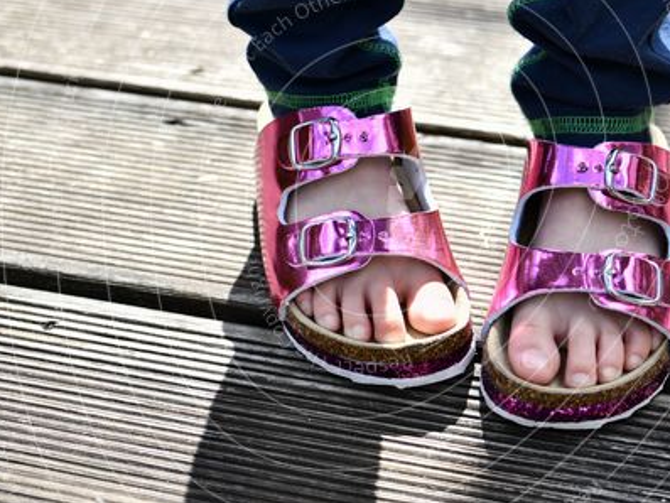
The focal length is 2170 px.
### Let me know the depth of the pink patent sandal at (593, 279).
88.8 centimetres or so.

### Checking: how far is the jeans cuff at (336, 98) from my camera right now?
It's 93.5 centimetres away.

